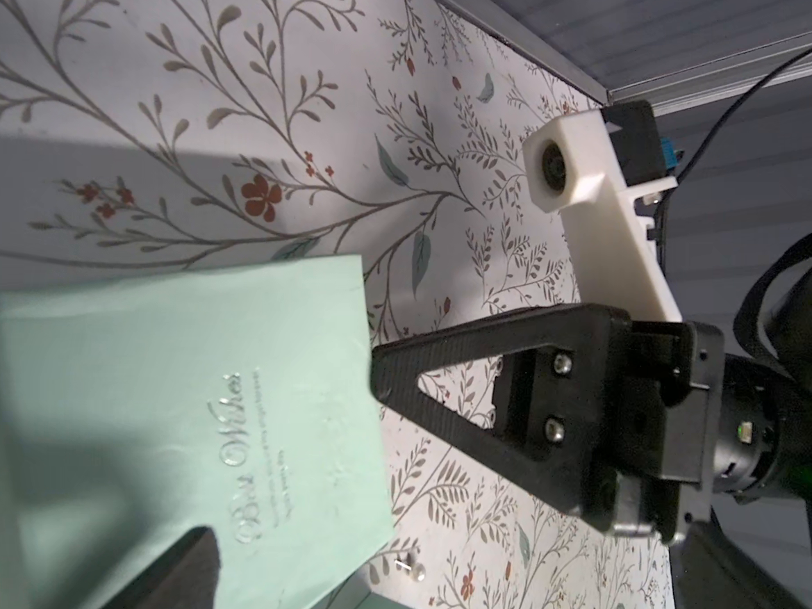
up or down in the cam view to aim at the mint-green jewelry box at <166, 402>
Answer in a sentence. Answer: The answer is up.
Operator question: is the mint-green jewelry box at <166, 402> on the right of the gripper? Answer: No.
